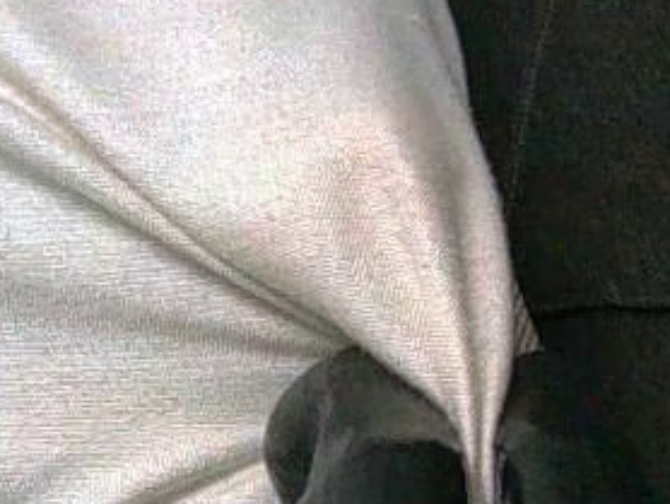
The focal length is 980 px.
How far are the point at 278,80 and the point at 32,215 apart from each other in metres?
0.03

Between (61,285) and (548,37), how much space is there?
30.1 cm

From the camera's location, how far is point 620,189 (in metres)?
0.34

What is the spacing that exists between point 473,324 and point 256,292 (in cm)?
2.5

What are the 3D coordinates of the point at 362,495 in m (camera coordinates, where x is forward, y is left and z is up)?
(0.069, -0.002, -0.018)

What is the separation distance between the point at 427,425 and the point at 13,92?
0.194ft

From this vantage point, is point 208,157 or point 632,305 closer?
point 208,157

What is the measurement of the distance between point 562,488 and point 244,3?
0.06m

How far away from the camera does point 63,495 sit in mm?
103

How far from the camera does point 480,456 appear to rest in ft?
0.26

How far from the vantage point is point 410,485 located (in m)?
0.07

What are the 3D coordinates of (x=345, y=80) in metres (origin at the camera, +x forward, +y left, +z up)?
(0.101, -0.001, 0.017)

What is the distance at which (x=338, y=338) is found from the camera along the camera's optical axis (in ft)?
0.33

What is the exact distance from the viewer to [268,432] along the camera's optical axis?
9.6cm

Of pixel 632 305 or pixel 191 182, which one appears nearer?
pixel 191 182

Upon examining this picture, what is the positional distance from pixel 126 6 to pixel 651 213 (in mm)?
248

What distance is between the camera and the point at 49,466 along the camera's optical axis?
104mm

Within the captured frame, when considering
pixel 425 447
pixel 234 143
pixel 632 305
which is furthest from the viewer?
pixel 632 305

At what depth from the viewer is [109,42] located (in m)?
0.11

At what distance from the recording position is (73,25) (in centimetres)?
10.9

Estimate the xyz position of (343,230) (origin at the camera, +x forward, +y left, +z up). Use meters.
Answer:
(0.094, -0.001, 0.002)

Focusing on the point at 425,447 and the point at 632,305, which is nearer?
the point at 425,447

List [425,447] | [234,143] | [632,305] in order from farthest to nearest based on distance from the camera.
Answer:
[632,305] → [234,143] → [425,447]
